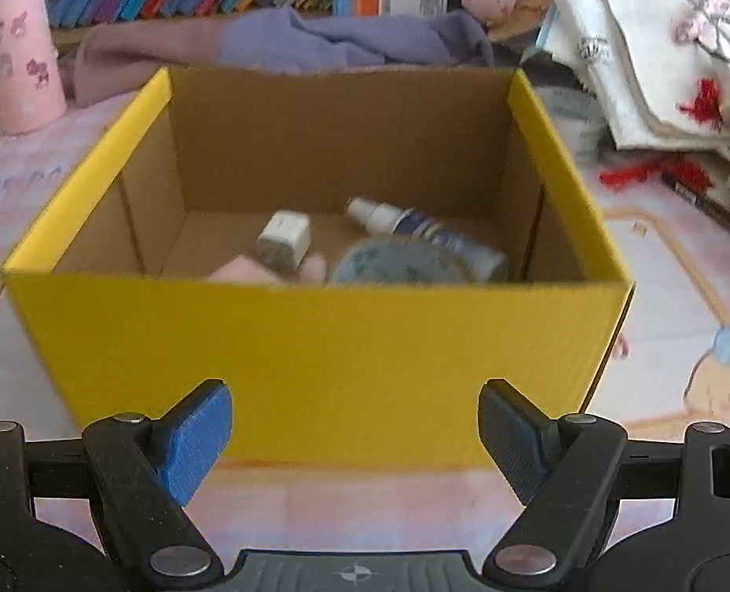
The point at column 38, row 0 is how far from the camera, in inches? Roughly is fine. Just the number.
19
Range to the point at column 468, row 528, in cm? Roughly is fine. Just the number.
25
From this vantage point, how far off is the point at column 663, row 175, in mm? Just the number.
473
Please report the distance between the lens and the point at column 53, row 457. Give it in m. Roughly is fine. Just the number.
0.08
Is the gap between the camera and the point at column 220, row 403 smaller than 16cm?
yes
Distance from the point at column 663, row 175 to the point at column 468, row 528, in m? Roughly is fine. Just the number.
0.38
